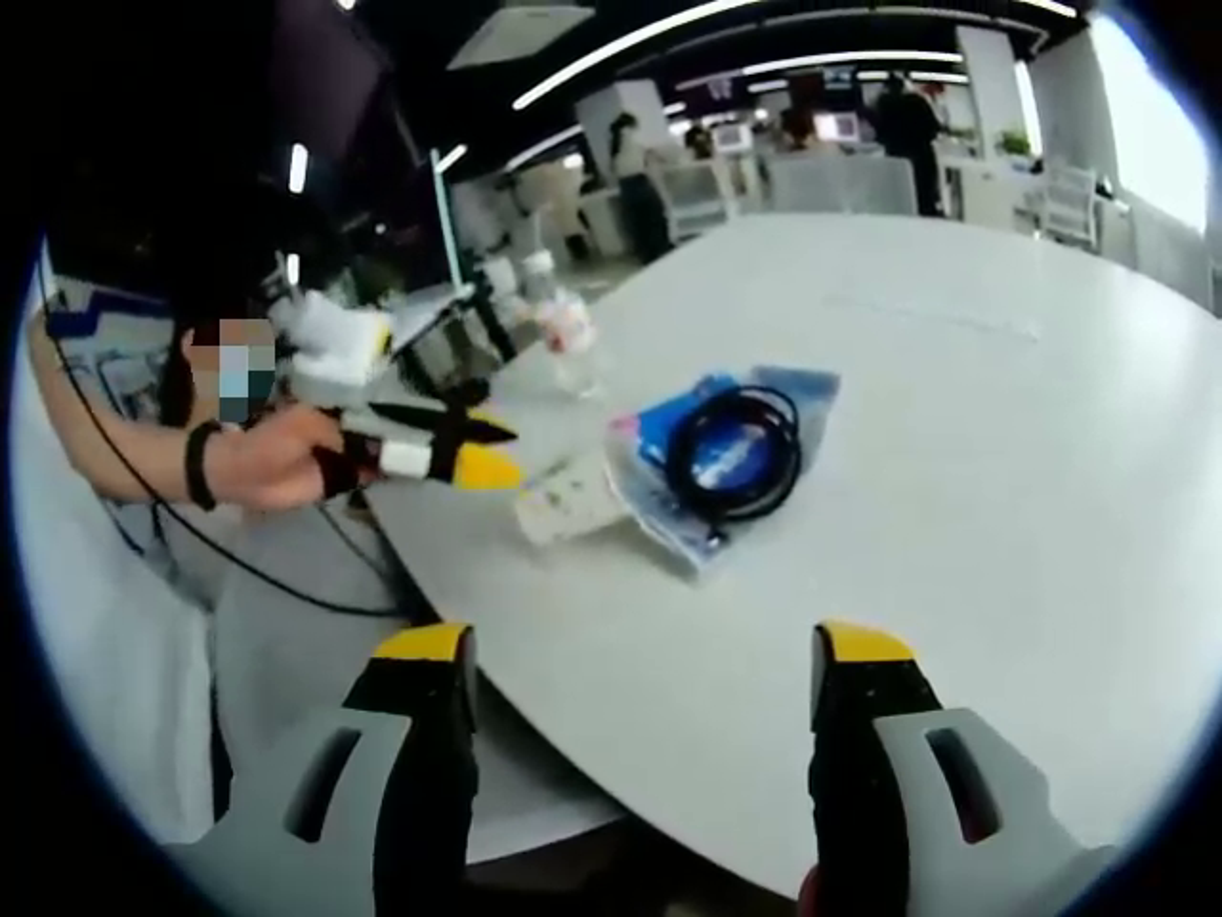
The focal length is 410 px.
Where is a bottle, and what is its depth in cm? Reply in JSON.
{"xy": [562, 314], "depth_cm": 40.8}
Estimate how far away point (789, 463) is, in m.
0.27
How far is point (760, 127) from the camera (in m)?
2.43
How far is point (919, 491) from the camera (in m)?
0.23
